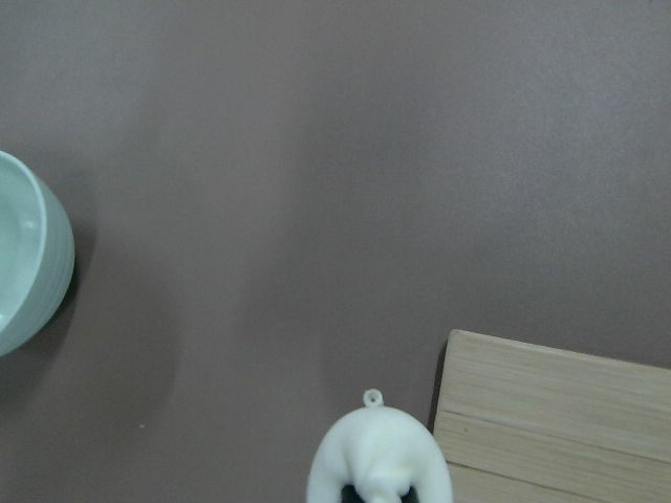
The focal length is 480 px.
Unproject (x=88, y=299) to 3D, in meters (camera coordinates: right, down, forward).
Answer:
(-0.162, 0.032, 0.317)

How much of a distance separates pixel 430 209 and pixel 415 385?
0.336 ft

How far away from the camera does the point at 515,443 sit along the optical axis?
23.1 cm

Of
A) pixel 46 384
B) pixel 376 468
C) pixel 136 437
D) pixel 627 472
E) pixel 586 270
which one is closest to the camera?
pixel 376 468

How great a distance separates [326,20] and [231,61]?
0.074 metres

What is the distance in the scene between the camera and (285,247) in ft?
0.987

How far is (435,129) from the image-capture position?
30.4 centimetres

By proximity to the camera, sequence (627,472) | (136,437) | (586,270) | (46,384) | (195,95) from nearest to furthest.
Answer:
(627,472) < (586,270) < (136,437) < (46,384) < (195,95)

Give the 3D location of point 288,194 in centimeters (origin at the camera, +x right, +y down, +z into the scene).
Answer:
(-3.1, -3.6, 31.1)

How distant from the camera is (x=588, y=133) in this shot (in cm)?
28.4

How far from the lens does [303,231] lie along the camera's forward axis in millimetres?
302

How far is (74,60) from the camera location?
37.8cm

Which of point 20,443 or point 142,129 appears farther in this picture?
point 142,129

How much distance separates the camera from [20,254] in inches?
12.96

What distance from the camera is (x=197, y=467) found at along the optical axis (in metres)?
0.274

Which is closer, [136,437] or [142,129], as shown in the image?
[136,437]

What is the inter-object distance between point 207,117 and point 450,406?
0.245 metres

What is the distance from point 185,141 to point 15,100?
159 millimetres

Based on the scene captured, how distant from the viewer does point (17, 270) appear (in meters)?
0.328

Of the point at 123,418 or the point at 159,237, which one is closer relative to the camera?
the point at 123,418

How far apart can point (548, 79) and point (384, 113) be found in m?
0.102

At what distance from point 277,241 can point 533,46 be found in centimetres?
20.3

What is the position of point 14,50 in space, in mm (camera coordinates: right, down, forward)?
(-264, -163, 394)
